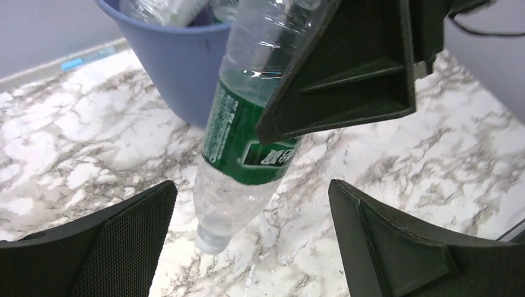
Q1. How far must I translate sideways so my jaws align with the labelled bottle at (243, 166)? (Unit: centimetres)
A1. 0.6 centimetres left.

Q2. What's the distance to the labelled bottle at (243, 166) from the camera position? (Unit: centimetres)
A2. ~16.8 centimetres.

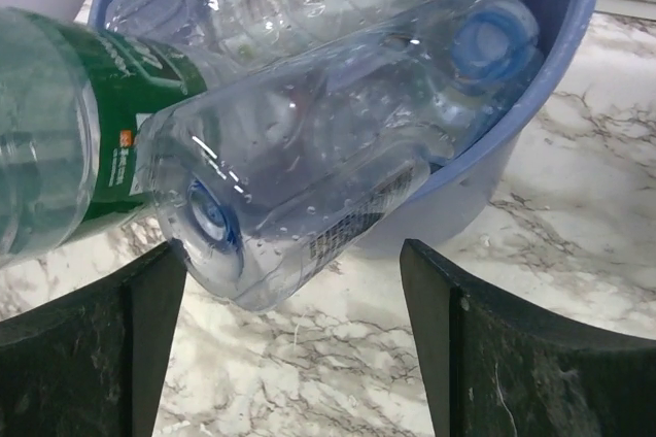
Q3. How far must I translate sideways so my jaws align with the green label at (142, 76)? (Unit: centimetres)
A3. 4.3 centimetres left.

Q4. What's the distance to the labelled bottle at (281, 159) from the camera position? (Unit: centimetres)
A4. ~13.6 centimetres.

